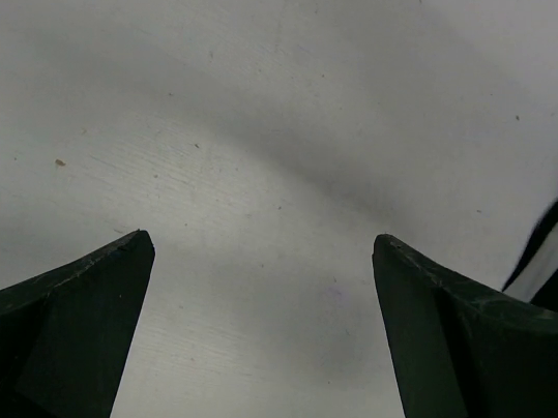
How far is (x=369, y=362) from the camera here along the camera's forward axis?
42.7 centimetres

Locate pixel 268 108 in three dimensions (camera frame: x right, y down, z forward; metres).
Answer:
(-0.010, -0.093, 0.373)

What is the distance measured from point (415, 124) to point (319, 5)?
0.537 feet

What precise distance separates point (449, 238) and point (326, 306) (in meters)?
0.178

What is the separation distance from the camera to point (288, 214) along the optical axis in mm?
383

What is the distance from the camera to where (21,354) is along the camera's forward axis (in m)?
0.077

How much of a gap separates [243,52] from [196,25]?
0.047 metres

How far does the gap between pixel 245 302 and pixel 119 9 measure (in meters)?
0.267

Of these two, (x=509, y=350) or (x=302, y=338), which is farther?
(x=302, y=338)

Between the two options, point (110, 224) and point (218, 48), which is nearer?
point (110, 224)

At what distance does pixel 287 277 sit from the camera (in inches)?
15.13

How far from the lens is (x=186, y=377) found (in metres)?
0.346

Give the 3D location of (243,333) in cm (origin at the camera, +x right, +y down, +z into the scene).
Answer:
(-3.2, 11.2, 36.7)

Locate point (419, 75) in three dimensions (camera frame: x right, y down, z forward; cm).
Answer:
(15.7, -15.0, 45.0)

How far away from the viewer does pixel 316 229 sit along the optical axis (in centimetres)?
39.6

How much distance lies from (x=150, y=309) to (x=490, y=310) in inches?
11.78

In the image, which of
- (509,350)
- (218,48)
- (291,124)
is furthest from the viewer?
(291,124)

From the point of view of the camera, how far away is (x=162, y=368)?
13.27 inches

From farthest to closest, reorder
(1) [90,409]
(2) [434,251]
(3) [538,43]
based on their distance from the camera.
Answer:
(3) [538,43] > (2) [434,251] > (1) [90,409]

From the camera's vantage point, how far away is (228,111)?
35.6 centimetres

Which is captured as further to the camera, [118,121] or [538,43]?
[538,43]

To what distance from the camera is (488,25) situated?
49.6 centimetres

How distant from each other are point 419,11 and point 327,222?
264 millimetres
